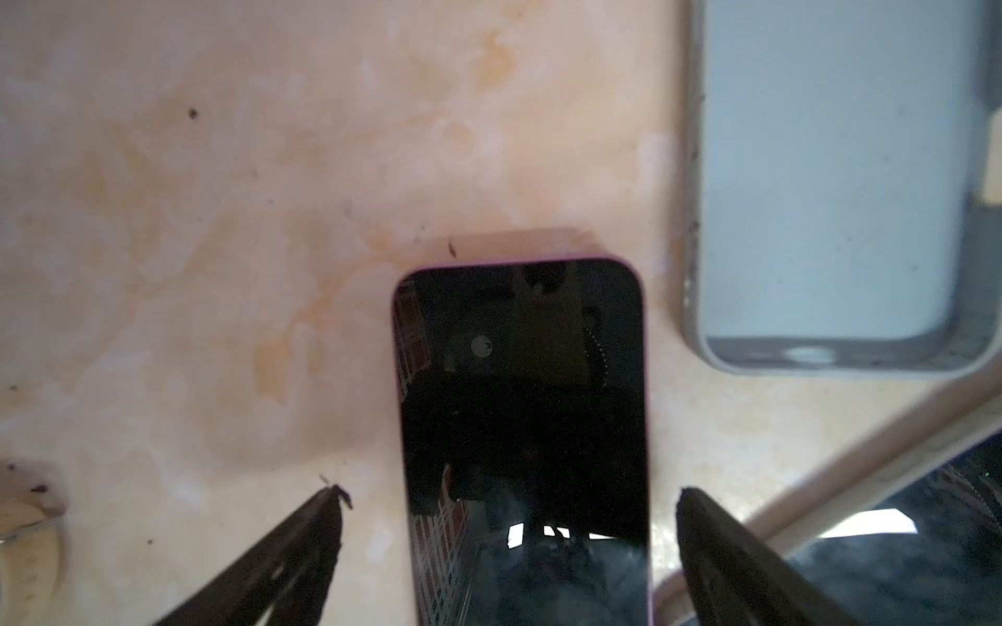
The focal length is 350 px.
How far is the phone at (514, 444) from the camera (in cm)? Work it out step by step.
Actual size ≈ 7.4 cm
Edge pixels: (402, 449), (646, 440)
Apparent size = √((646 − 402)² + (449 − 440)²) = 244 px
Distance from the camera = focal length × actual size ÷ apparent size = 350 × 7.4 ÷ 244 = 10.6 cm
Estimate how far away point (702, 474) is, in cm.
10.7
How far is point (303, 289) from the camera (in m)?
0.114
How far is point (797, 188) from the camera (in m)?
0.097
